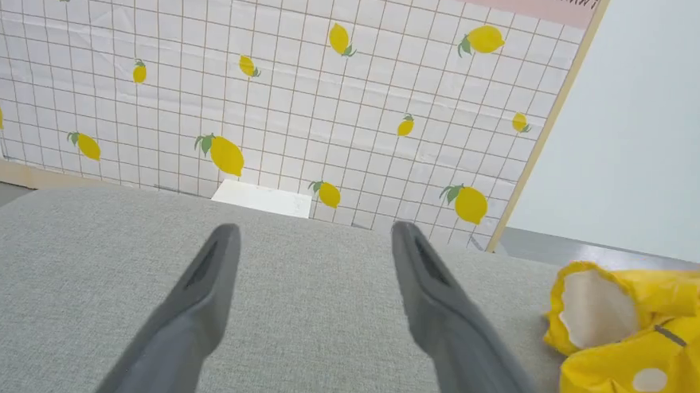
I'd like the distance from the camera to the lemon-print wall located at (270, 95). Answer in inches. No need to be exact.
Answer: 33 inches
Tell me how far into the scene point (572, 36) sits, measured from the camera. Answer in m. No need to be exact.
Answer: 0.82 metres
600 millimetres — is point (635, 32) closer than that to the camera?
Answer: No
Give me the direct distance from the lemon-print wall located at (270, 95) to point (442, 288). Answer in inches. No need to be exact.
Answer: 32 inches
